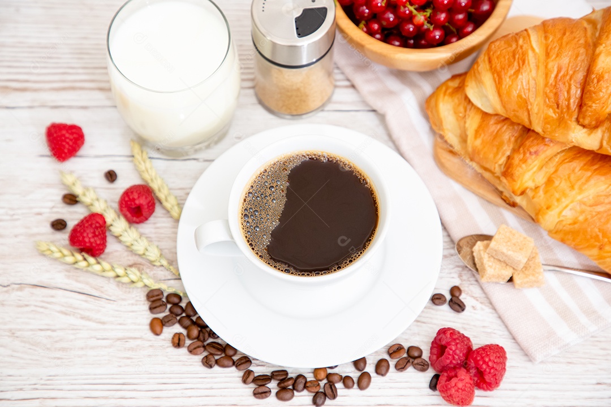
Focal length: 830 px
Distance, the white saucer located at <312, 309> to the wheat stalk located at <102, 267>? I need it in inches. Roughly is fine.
5

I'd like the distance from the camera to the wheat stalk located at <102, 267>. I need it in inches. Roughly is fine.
20

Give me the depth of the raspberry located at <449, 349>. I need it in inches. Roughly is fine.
19

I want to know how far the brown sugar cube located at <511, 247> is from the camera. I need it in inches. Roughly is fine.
19

